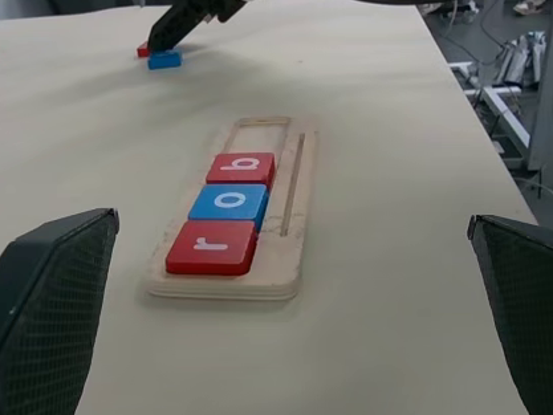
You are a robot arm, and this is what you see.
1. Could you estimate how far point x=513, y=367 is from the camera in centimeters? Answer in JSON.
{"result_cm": 8.8}
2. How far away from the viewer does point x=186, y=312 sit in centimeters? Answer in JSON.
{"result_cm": 18.4}
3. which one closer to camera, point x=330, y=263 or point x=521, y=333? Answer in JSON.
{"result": "point x=521, y=333"}
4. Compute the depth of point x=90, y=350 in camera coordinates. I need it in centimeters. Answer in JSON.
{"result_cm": 8.4}
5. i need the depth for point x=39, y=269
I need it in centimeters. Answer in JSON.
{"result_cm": 6.7}
